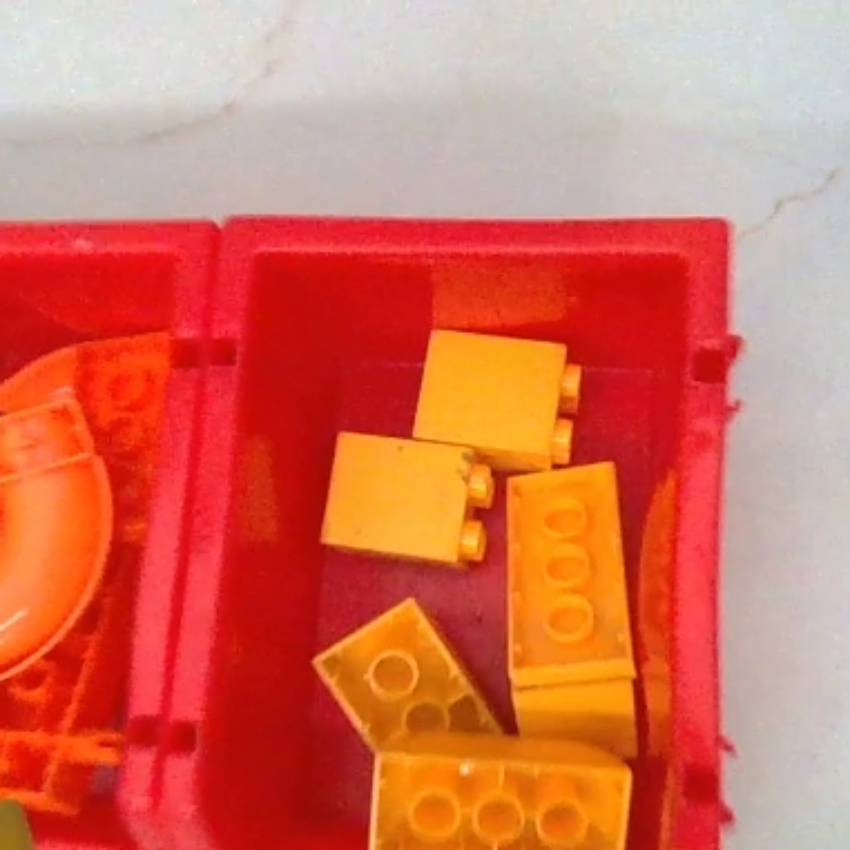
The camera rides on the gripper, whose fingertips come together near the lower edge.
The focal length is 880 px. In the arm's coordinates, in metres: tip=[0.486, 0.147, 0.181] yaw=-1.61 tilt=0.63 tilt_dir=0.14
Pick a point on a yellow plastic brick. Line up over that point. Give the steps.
Yellow plastic brick: at (474, 808)
Where the gripper would land: (518, 745)
Error right in the picture ≈ -0.010 m
Error up in the picture ≈ -0.015 m
Picture right, in the arm's axes = (cos(yaw), sin(yaw)) = (cos(-1.61), sin(-1.61)) = (-0.039, -0.999)
Picture up, in the arm's axes = (-sin(yaw), cos(yaw)) = (0.999, -0.039)
Move = error right × picture right + error up × picture up = -0.010 × (-0.039, -0.999) + (-0.015) × (0.999, -0.039) = (-0.015, 0.011) m
New position = tip + move = (0.486, 0.147) + (-0.015, 0.011) = (0.471, 0.158) m
Length of the move = √((-0.015)² + 0.011²) = 0.019 m
Lined up before moving (within 0.02 m)? 0.019 < 0.02, so yes
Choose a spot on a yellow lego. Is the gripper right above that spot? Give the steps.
Yellow lego: at (498, 395)
Where the gripper would land: (518, 745)
Error right in the picture ≈ -0.006 m
Error up in the picture ≈ 0.093 m
Picture right, in the arm's axes = (cos(yaw), sin(yaw)) = (cos(-1.61), sin(-1.61)) = (-0.039, -0.999)
Picture up, in the arm's axes = (-sin(yaw), cos(yaw)) = (0.999, -0.039)
Move = error right × picture right + error up × picture up = -0.006 × (-0.039, -0.999) + 0.093 × (0.999, -0.039) = (0.093, 0.002) m
New position = tip + move = (0.486, 0.147) + (0.093, 0.002) = (0.579, 0.149) m
Length of the move = √(0.093² + 0.002²) = 0.093 m
Lined up (within 0.02 m)? 0.093 ≥ 0.02, so no
